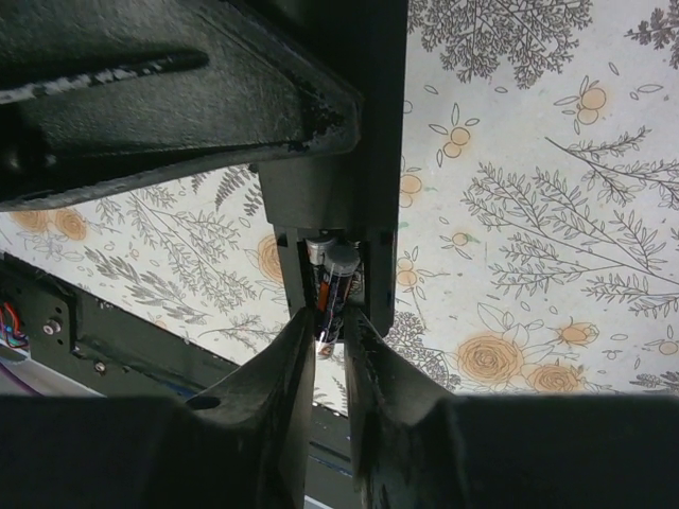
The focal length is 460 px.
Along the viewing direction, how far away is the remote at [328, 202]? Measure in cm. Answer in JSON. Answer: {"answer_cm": 12}
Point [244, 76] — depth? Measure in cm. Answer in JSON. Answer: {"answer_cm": 9}
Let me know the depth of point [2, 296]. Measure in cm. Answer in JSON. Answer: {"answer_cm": 39}
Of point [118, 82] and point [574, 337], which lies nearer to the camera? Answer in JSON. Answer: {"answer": "point [118, 82]"}
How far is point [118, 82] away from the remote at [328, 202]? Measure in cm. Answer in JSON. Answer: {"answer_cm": 6}
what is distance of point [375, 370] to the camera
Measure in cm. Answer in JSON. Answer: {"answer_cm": 9}
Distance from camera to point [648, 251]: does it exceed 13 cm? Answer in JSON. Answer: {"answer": true}
